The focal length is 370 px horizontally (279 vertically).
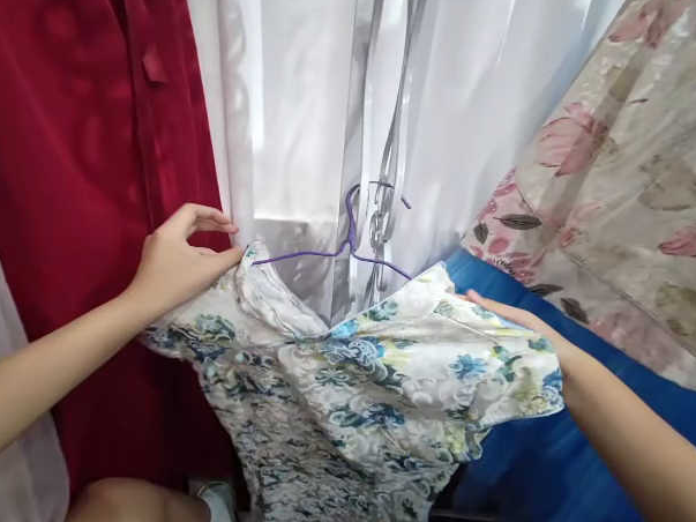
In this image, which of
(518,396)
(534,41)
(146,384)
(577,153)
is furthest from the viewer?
(146,384)

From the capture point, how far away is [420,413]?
1.210 feet

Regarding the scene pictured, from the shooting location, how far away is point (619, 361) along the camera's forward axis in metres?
0.390

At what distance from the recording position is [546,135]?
0.532 meters

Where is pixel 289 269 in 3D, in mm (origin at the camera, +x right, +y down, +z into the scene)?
(-130, 24, 824)

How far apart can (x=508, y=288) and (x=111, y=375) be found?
0.659 m

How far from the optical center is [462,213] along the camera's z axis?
0.707 m

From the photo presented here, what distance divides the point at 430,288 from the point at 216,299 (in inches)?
8.93

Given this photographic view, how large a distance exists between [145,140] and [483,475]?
837 millimetres

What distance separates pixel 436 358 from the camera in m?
0.343

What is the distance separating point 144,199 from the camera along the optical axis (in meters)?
0.457

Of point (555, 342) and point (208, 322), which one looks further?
point (208, 322)

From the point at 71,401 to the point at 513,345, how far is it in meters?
0.626

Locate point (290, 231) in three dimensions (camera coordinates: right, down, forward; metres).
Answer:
(-0.118, -0.081, 0.756)

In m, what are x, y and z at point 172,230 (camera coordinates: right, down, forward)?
(-0.178, -0.042, 0.373)

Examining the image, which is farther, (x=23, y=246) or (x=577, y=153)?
(x=577, y=153)

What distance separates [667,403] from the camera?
36.3 cm

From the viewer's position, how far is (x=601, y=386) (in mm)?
299

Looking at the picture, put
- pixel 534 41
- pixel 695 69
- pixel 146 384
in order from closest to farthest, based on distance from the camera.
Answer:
pixel 695 69 < pixel 534 41 < pixel 146 384

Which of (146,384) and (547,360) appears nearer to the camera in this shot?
(547,360)

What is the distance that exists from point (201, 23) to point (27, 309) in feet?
2.014

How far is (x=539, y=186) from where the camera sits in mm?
544

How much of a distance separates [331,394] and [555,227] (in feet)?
1.399
